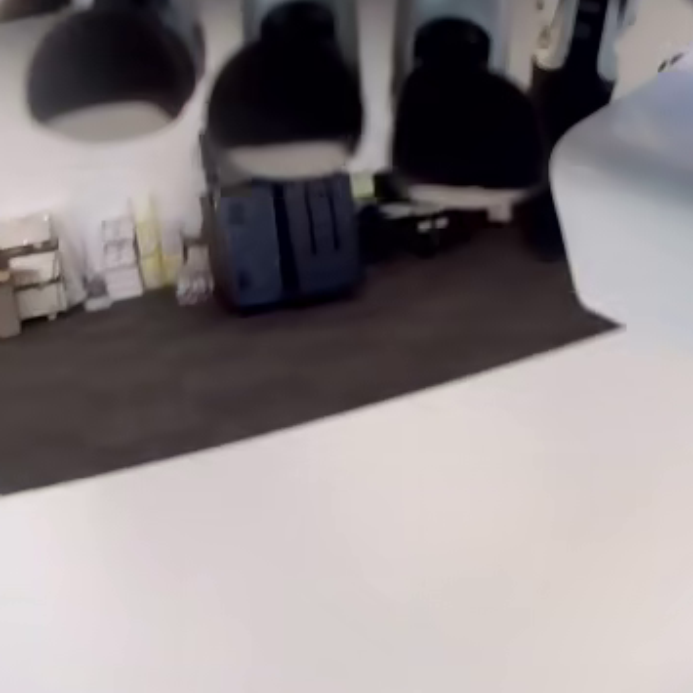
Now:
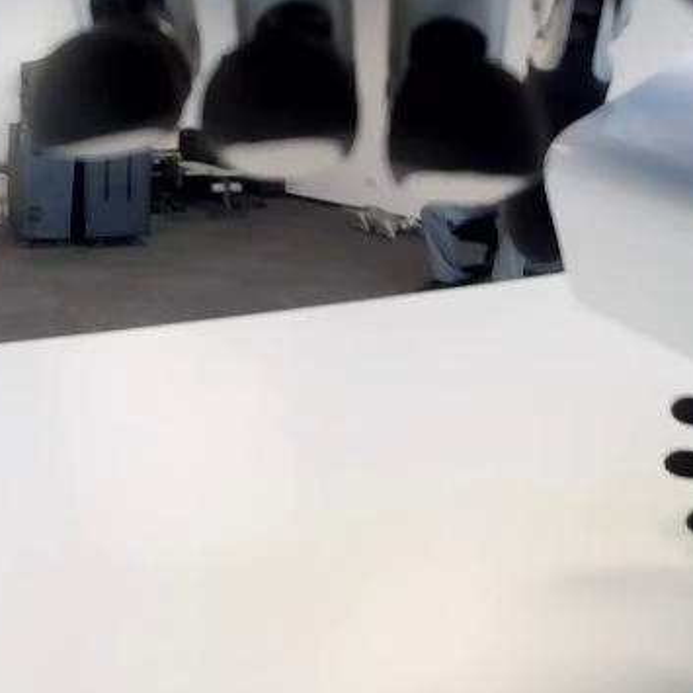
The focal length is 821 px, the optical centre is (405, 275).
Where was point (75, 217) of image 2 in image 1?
[286, 277]
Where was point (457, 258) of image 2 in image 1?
hidden
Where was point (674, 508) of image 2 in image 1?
out of view
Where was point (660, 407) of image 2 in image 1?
out of view
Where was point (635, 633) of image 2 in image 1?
out of view
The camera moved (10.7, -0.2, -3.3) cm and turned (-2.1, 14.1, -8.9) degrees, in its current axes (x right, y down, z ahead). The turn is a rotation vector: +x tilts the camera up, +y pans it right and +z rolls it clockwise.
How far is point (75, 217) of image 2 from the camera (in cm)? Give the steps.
In image 1: (286, 277)
Lens distortion: too large to triangulate
Depth: about 450.2 cm
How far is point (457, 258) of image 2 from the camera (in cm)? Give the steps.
In image 1: hidden, so can't triangulate
Depth: about 381.1 cm
